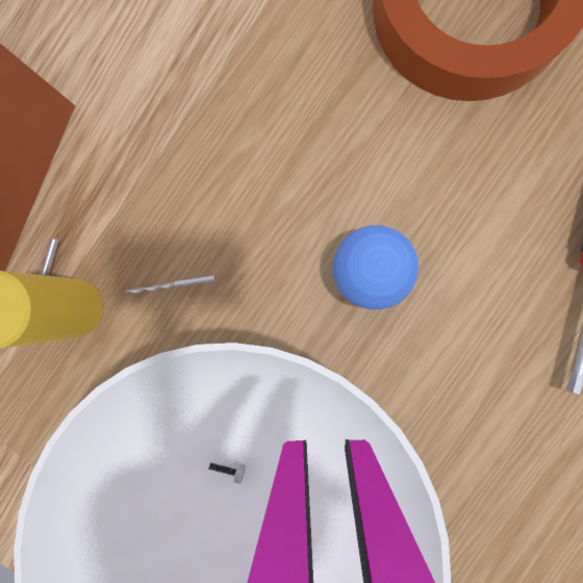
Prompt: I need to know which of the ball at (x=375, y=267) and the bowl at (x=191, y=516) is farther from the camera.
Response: The bowl.

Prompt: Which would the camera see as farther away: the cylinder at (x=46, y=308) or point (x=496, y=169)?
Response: Point (x=496, y=169).

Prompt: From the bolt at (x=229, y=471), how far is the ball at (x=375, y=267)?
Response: 13.4 centimetres.

